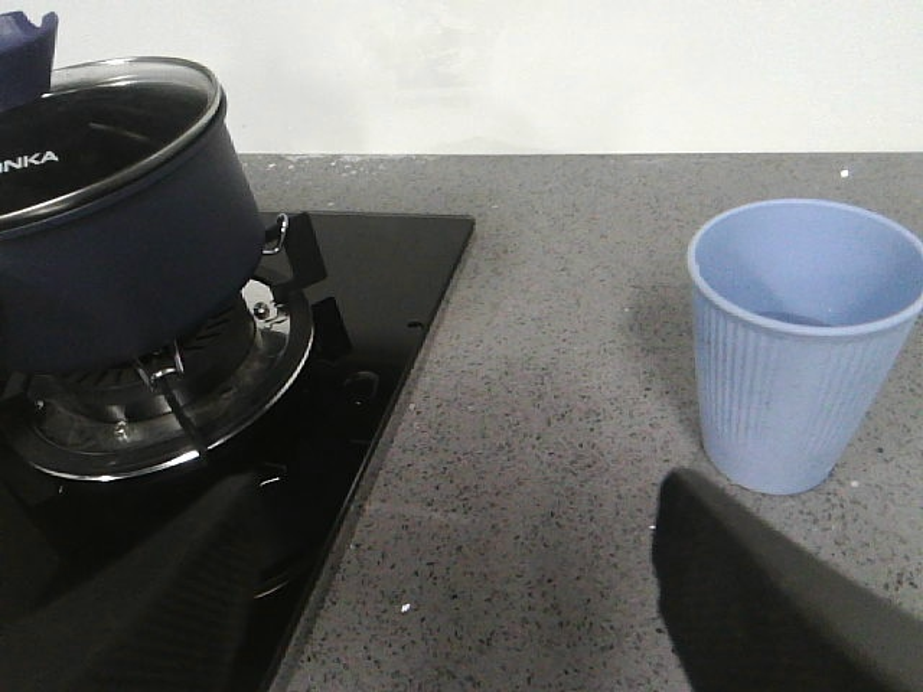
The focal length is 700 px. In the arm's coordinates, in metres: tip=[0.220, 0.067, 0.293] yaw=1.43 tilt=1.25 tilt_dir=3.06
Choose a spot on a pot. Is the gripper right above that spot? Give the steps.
Pot: at (121, 245)
Going straight down, the gripper lands: below the image
Offset right in the image: about -0.149 m
Offset up in the image: about 0.184 m
Image right, in the arm's axes = (cos(yaw), sin(yaw)) = (cos(1.43), sin(1.43)) = (0.140, 0.990)
Image up, in the arm's axes = (-sin(yaw), cos(yaw)) = (-0.990, 0.140)
Move = offset right * image right + offset up * image up = -0.149 * (0.140, 0.990) + 0.184 * (-0.990, 0.140) = (-0.203, -0.122) m
Target = tip + move = (0.220, 0.067) + (-0.203, -0.122) = (0.017, -0.055) m
Length of the move = sqrt((-0.203)^2 + (-0.122)^2) = 0.237 m
Lined up (within 0.02 m)? 0.237 >= 0.02, so no
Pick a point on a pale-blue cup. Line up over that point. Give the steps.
Pale-blue cup: at (801, 339)
Going straight down, the gripper lands: below the image
Offset right in the image: about 0.099 m
Offset up in the image: about 0.103 m
Image right, in the arm's axes = (cos(yaw), sin(yaw)) = (cos(1.43), sin(1.43)) = (0.140, 0.990)
Image up, in the arm's axes = (-sin(yaw), cos(yaw)) = (-0.990, 0.140)
Move = offset right * image right + offset up * image up = 0.099 * (0.140, 0.990) + 0.103 * (-0.990, 0.140) = (-0.088, 0.112) m
Target = tip + move = (0.220, 0.067) + (-0.088, 0.112) = (0.132, 0.179) m
Length of the move = sqrt((-0.088)^2 + 0.112^2) = 0.142 m
Lined up before the move (within 0.02 m)? 0.142 >= 0.02, so no
